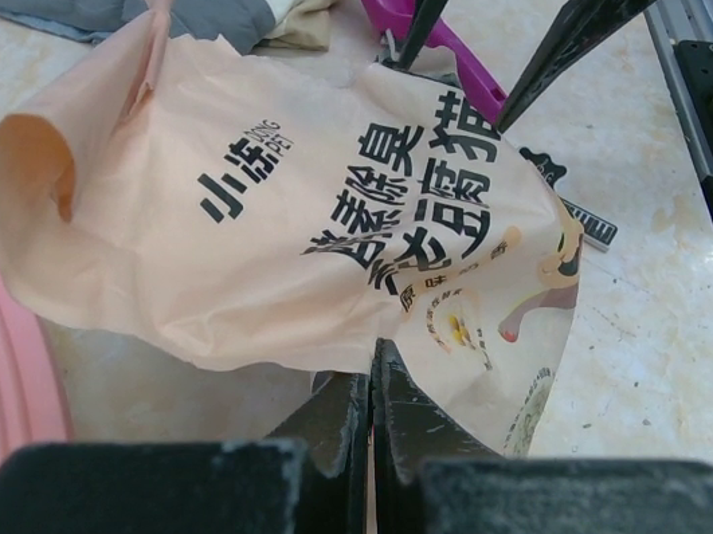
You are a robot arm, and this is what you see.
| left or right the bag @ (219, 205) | left |
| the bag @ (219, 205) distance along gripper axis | 0.021 metres |
